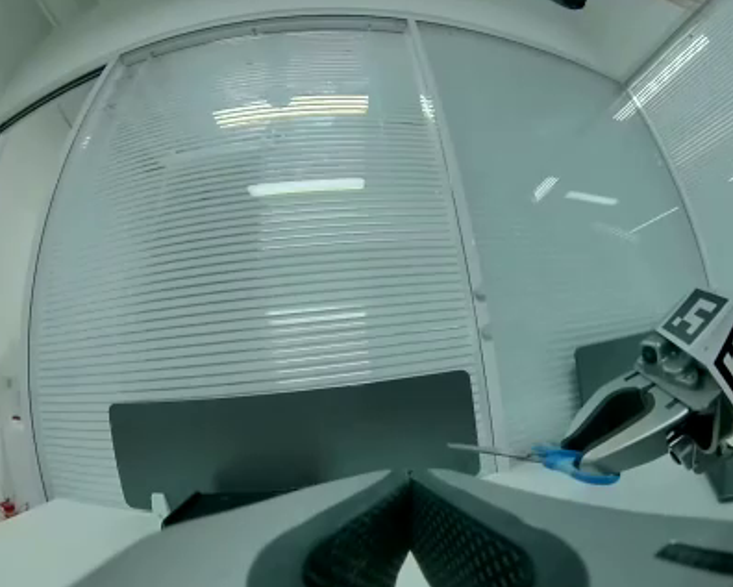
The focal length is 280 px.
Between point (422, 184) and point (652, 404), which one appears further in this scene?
point (422, 184)

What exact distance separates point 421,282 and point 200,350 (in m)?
0.511

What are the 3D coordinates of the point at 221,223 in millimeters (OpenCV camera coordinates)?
(-351, -172, 650)

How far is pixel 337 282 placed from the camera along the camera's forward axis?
620 mm

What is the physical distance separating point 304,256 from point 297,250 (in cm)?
2.2

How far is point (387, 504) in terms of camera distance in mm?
71

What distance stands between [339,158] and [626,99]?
163.0 centimetres

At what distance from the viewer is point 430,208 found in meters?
0.680

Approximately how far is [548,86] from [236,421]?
1.551m

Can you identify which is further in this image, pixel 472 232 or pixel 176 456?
pixel 472 232

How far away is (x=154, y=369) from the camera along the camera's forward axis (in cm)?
55.3

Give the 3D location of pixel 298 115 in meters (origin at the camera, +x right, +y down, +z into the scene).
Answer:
(-0.204, -0.511, 0.749)

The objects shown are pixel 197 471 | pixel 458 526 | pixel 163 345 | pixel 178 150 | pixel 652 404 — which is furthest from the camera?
pixel 178 150

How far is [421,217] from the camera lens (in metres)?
0.672

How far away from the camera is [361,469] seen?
1.571 ft

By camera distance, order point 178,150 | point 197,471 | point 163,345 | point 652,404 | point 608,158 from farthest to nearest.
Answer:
point 608,158
point 178,150
point 163,345
point 197,471
point 652,404

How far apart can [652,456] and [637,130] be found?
163.8cm

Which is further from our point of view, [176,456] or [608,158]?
[608,158]

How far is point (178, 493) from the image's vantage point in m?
0.446

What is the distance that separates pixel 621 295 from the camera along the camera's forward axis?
648 mm

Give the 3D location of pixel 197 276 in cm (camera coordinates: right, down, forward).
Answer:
(-39.1, -4.4, 61.4)

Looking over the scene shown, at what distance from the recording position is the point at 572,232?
27.16 inches

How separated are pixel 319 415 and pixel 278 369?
13.5 cm
